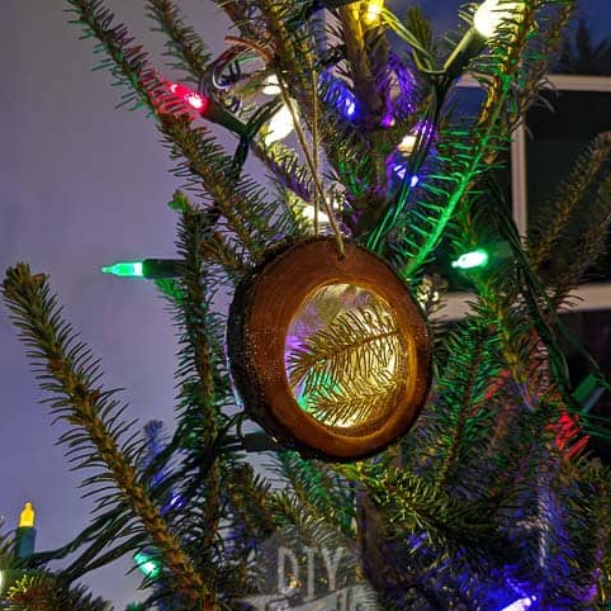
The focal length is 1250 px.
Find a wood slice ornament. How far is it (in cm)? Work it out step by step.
Location: (328, 349)
Edge pixels: (275, 247), (379, 450)
Size in pixels = √((379 − 275)² + (450 − 247)²) = 228 px
Real size ≈ 7.7 cm
Depth = focal length × real size ÷ size in pixels = 1250 × 7.7 ÷ 228 = 42.2 cm
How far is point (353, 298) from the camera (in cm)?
42.9
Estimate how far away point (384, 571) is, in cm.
52.7
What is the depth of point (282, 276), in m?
0.411
